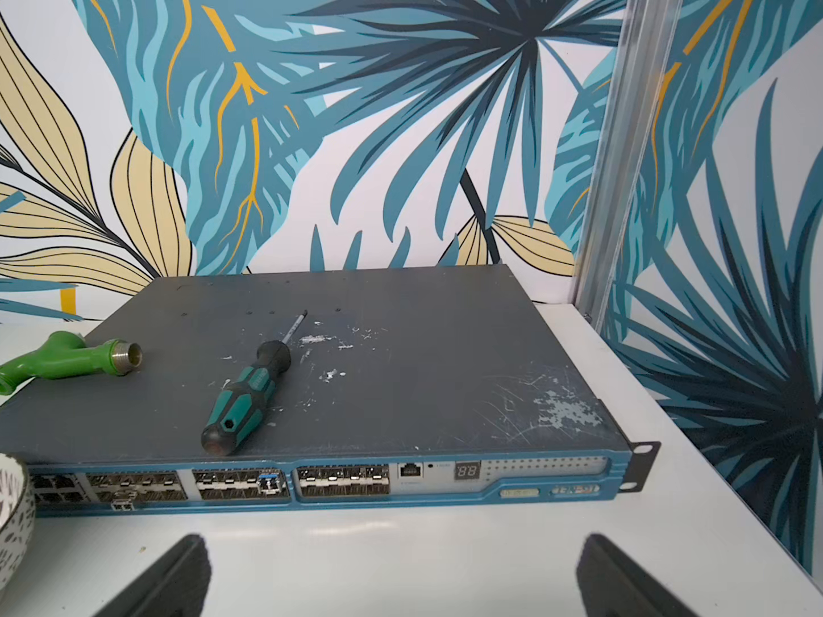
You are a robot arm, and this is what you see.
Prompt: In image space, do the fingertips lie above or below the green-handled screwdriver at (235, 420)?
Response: below

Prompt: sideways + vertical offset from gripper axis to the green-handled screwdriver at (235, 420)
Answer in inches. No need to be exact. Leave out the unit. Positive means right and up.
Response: (-4, -2)

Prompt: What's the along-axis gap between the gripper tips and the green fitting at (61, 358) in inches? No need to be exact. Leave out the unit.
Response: 8

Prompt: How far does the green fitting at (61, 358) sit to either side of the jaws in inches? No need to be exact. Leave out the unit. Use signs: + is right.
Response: -10

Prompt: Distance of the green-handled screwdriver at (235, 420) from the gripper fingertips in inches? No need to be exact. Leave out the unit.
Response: 6

